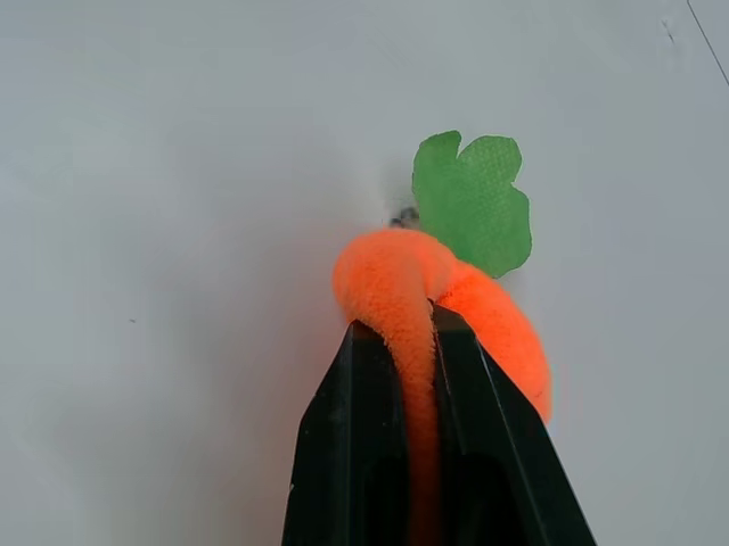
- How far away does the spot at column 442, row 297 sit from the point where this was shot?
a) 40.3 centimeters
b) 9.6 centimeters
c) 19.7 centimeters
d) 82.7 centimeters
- b)
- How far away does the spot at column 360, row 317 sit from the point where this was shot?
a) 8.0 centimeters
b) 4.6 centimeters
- a)
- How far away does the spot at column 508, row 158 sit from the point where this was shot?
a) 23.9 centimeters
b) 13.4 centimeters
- b)
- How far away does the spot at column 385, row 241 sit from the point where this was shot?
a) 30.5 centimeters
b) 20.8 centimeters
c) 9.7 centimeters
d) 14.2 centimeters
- c)
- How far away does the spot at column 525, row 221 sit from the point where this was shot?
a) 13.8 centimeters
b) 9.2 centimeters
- a)
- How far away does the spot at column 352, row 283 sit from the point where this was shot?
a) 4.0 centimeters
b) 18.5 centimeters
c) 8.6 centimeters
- c)
